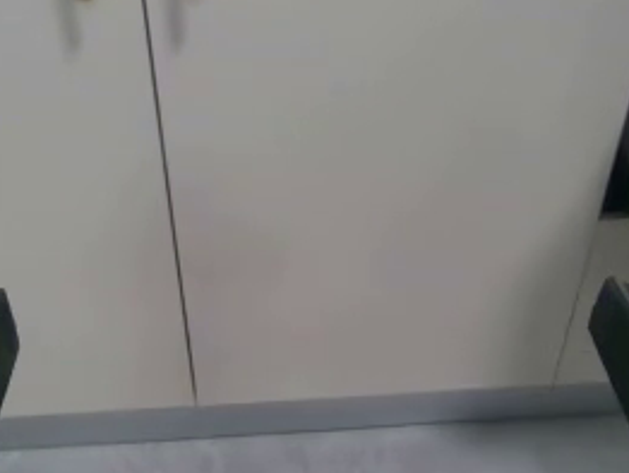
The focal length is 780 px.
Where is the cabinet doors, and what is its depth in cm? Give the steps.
Position in the image: (181, 145)
Opposite edges: (166, 153), (613, 153)
Apparent size = 613 - 166 = 447 px
Physical size ≈ 40.7 cm
Distance from the camera = focal length * physical size / apparent size = 780 * 40.7 / 447 = 71.0 cm
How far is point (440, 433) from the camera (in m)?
0.99
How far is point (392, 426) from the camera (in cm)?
100.3
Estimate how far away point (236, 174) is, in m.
0.70
